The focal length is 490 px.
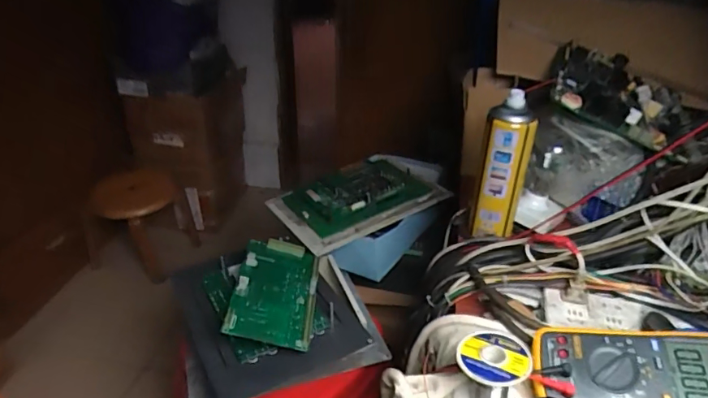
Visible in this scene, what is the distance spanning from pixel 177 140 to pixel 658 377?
4.664 ft

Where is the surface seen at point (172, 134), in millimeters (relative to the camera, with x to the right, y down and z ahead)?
(-565, -201, 1535)

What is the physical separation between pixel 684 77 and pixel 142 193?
4.586 ft

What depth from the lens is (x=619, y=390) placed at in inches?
17.41

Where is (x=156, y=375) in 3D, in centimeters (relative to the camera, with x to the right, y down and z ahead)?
(-56.6, 50.5, 141.0)

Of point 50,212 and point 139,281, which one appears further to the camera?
point 139,281

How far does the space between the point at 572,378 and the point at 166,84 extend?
1317 mm

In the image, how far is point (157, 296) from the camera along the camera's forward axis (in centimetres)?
153.0

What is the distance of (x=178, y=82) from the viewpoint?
55.70 inches

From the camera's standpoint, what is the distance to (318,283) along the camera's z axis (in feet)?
2.598

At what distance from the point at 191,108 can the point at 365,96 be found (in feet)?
1.905

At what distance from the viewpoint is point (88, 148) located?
55.48 inches

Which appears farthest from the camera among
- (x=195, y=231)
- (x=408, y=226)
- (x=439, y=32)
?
(x=195, y=231)

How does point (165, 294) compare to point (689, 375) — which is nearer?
point (689, 375)

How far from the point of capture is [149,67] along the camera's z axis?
138.6 cm

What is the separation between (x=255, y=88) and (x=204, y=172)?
37.9 cm

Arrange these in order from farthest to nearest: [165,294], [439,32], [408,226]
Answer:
[165,294] > [439,32] > [408,226]

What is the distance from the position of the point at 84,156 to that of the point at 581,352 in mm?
1388

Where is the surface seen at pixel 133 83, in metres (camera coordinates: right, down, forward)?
(-0.639, -0.336, 1.429)

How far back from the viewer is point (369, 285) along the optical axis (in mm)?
944

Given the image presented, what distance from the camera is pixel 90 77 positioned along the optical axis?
1.337m

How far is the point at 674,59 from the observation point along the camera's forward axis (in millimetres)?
949

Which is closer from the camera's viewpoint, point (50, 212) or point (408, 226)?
point (408, 226)
